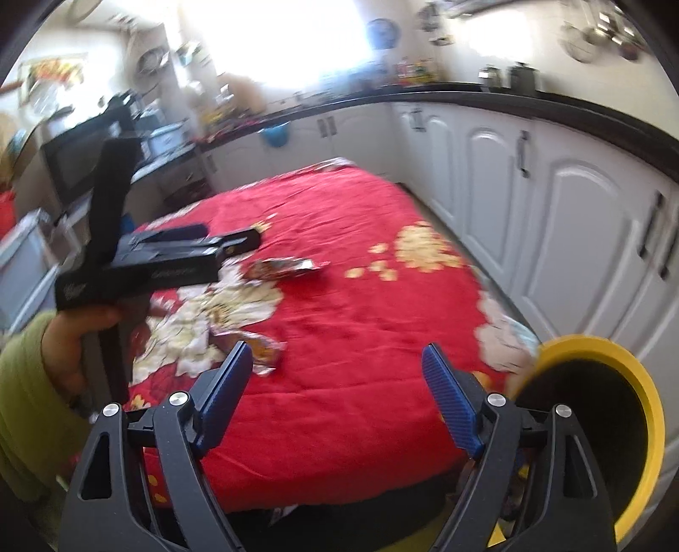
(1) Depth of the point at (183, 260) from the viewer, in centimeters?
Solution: About 13.2 centimeters
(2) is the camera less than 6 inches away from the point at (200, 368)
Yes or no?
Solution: No
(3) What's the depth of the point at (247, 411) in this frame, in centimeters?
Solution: About 18.6 centimeters
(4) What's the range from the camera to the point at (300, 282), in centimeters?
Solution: About 30.0 centimeters
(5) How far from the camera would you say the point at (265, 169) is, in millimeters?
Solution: About 1551 millimeters
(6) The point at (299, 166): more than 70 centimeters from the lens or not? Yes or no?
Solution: Yes
